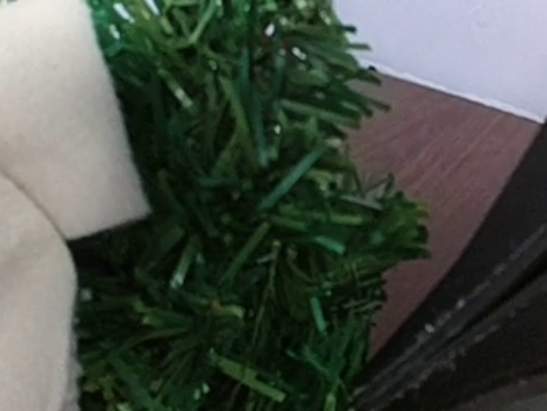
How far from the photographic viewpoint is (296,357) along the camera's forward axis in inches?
4.12

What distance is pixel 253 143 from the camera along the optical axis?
0.317 ft

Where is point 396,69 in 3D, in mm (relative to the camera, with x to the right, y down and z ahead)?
(179, -202, 788)

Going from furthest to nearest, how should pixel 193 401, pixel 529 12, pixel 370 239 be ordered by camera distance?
pixel 529 12 → pixel 370 239 → pixel 193 401

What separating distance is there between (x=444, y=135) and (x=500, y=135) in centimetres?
6.4

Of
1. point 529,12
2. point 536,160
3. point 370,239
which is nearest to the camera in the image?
point 536,160

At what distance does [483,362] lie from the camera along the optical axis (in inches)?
2.77

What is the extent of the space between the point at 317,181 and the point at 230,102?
0.02 metres

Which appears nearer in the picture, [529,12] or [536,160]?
[536,160]

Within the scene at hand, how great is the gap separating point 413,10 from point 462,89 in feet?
0.42

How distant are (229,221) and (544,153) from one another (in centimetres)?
5.6

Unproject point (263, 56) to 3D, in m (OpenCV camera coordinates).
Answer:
(-0.002, -0.029, 0.105)

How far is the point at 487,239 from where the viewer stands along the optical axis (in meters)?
0.07

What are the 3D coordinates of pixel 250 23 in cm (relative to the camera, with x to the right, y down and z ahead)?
(-0.5, -3.4, 10.1)

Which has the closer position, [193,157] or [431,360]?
[431,360]

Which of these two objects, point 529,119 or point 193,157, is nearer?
point 193,157

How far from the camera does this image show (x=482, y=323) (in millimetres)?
72

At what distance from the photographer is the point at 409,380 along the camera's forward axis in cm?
8.1

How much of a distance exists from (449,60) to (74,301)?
717 mm

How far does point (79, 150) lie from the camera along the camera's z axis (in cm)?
8.3

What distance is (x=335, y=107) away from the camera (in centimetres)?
10.8

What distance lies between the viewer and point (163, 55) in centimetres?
10.3
